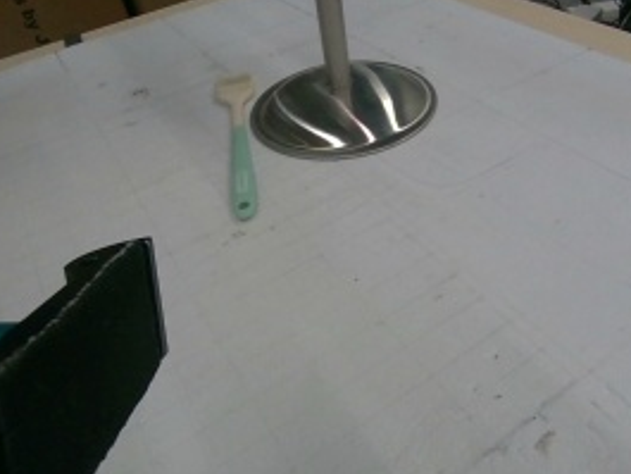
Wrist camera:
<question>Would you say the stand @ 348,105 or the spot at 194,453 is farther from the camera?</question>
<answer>stand @ 348,105</answer>
